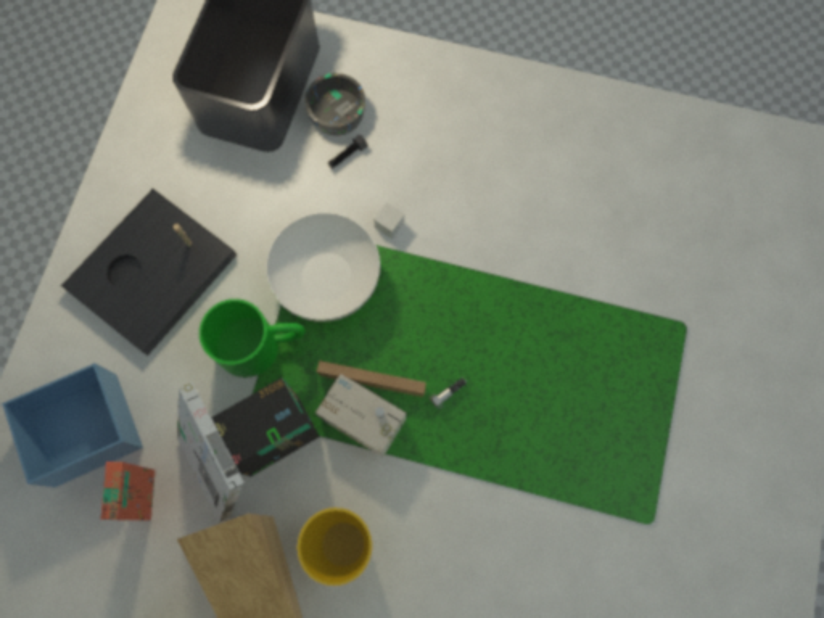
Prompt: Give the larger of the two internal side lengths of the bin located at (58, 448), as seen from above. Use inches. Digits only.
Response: 3.9

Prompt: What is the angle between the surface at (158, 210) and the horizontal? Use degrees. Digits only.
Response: 0

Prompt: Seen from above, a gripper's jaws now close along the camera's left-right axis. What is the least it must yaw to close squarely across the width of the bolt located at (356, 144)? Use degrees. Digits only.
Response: 49

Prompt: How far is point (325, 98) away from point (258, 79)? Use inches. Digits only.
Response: 3.7

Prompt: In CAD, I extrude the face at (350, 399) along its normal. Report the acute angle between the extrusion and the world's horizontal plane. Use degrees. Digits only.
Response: 90

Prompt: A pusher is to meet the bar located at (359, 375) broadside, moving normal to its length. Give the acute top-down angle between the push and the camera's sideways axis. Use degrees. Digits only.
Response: 79

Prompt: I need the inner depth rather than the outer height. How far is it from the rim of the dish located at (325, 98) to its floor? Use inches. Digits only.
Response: 1.1

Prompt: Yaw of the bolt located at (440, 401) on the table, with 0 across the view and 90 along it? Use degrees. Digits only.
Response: 37

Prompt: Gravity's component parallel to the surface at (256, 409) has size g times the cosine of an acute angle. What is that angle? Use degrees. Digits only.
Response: 90

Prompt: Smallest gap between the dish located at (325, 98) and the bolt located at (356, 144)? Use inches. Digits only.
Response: 0.4

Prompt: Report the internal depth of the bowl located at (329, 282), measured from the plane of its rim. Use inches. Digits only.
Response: 1.7

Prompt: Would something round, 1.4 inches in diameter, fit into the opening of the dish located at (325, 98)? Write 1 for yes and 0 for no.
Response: 1

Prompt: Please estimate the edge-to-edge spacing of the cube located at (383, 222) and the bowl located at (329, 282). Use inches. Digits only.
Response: 1.0

